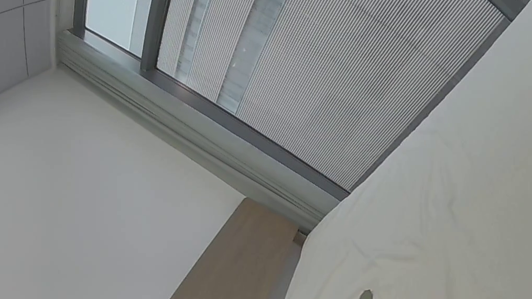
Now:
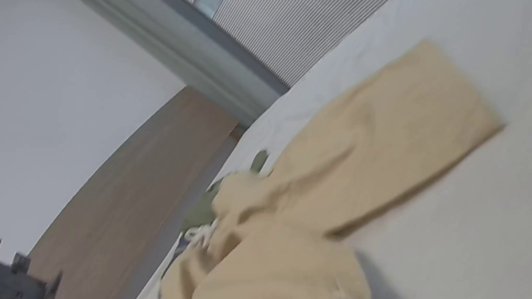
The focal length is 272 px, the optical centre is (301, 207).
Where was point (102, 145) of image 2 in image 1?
[176, 265]
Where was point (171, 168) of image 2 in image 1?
[245, 282]
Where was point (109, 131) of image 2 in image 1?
[181, 250]
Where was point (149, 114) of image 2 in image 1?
[215, 229]
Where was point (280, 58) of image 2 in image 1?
[330, 161]
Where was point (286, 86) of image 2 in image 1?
[338, 186]
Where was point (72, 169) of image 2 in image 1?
[149, 291]
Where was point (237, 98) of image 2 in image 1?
[295, 204]
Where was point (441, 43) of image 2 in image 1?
out of view
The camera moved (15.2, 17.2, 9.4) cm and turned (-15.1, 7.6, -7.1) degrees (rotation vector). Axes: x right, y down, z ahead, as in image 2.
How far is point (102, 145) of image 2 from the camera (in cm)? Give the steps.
Same point in image 1: (176, 265)
Lens distortion: too large to triangulate
Depth by eye ≈ 112.1 cm
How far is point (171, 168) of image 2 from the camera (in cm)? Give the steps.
Same point in image 1: (245, 282)
Lens distortion: too large to triangulate
Depth by eye ≈ 125.8 cm
